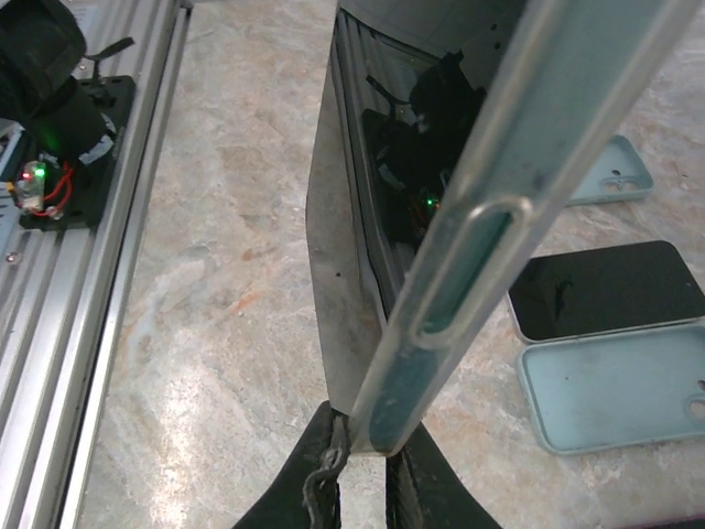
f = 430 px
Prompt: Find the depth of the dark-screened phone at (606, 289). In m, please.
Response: 0.332 meters

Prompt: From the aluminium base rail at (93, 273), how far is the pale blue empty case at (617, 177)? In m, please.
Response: 0.472 meters

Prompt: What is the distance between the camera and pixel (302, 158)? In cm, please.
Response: 41.9 centimeters

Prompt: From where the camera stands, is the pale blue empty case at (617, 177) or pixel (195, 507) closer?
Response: pixel (195, 507)

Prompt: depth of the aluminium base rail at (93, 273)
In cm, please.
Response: 36.3 centimeters

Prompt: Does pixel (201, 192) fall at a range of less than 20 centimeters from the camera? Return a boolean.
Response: false

